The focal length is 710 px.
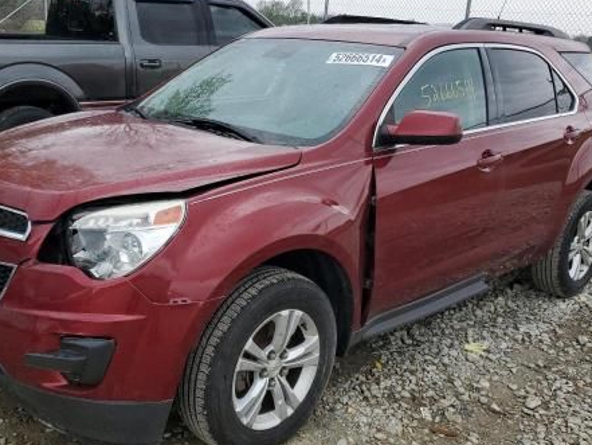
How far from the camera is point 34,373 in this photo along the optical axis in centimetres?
240

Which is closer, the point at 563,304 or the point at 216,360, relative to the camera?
the point at 216,360

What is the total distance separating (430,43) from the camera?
140 inches

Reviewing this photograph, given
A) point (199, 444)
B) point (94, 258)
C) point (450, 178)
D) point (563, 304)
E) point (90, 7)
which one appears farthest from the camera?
point (90, 7)

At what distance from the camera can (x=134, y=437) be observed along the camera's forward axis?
2.52 meters

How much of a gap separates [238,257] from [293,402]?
776mm

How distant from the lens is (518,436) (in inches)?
131

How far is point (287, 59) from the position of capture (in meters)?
3.70

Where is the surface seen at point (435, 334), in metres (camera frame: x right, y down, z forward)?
(0.83, 0.66, 4.26)

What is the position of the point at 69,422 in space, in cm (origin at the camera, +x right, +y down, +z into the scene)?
(-80, 71, 246)

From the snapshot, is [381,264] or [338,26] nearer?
[381,264]

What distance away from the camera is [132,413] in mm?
2468

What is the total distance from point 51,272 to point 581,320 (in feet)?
11.8

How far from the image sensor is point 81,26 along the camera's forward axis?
23.5 ft

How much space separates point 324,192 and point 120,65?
432 cm

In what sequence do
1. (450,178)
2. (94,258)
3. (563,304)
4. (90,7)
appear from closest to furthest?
(94,258), (450,178), (563,304), (90,7)

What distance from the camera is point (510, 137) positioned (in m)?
3.95

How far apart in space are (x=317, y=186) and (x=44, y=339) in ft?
4.00

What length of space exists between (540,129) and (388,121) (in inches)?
53.7

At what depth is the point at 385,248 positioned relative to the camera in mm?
3227

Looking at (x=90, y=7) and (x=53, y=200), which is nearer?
(x=53, y=200)

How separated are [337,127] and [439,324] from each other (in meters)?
1.78

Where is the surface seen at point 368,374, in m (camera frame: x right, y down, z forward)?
(0.38, 0.79, 3.71)
